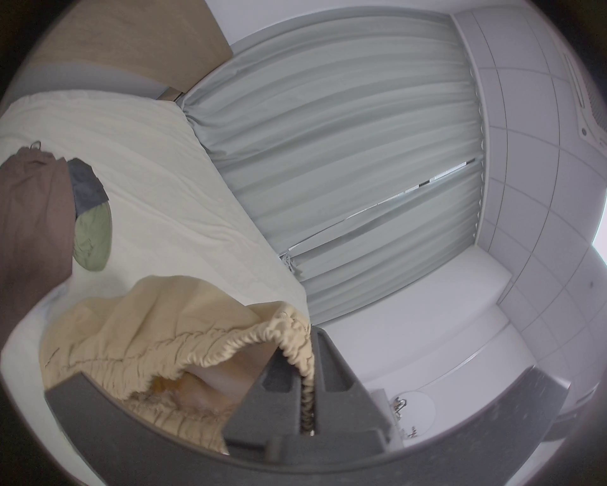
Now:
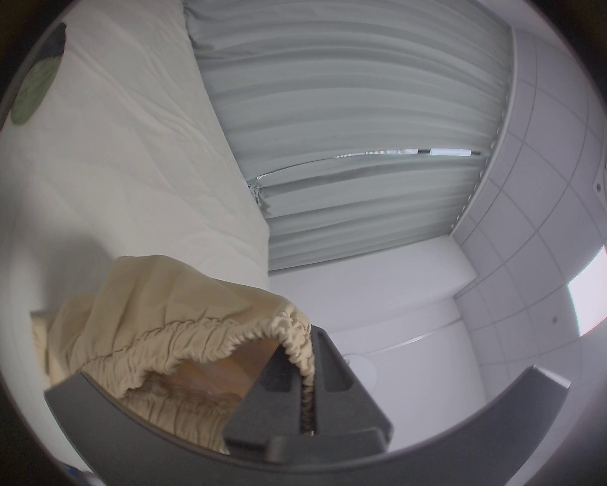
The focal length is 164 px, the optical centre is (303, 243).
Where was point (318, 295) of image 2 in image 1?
[362, 340]
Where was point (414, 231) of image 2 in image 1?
[439, 254]
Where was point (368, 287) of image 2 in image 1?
[409, 321]
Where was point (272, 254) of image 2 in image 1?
[312, 311]
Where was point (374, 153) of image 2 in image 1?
[381, 203]
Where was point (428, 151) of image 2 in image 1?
[427, 181]
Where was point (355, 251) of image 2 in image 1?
[389, 290]
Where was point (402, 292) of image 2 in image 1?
[444, 316]
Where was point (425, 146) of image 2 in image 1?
[424, 179]
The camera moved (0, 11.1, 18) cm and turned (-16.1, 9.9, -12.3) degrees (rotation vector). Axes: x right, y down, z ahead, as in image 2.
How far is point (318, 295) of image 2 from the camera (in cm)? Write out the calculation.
Match in image 1: (362, 340)
Lens distortion: too large to triangulate
Depth by eye ≈ 199.8 cm
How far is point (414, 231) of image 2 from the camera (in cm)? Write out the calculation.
Match in image 1: (439, 254)
Lens distortion: too large to triangulate
Depth by eye ≈ 186.0 cm
